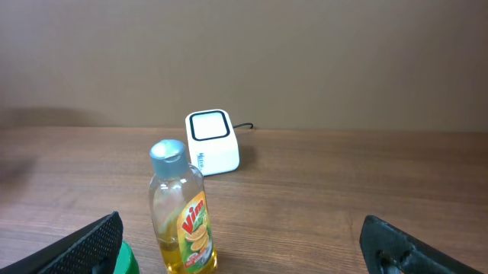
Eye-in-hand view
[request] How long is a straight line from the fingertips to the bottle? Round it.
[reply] 6 in in a straight line.
